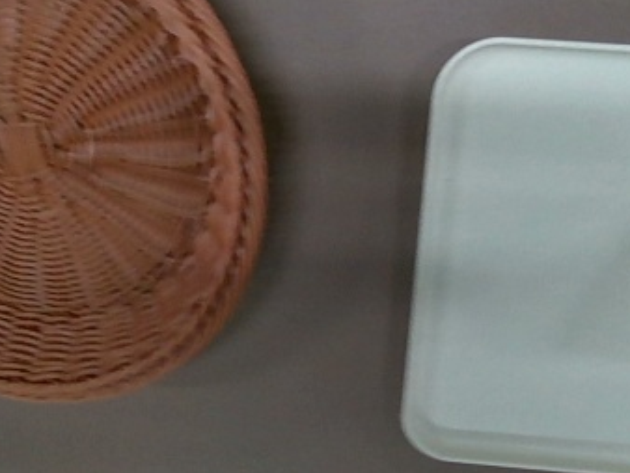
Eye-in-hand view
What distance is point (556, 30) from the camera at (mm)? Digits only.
376
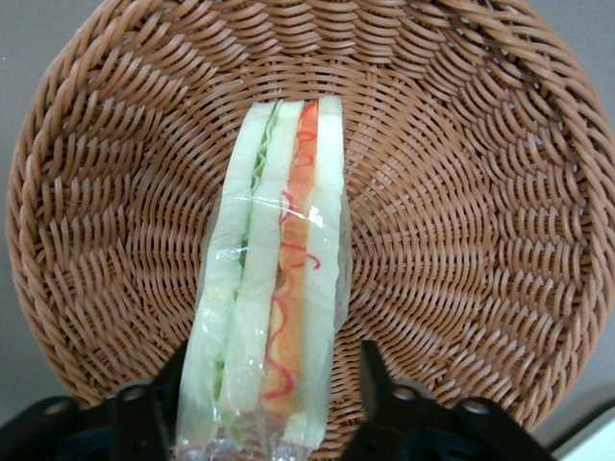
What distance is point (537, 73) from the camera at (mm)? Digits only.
149
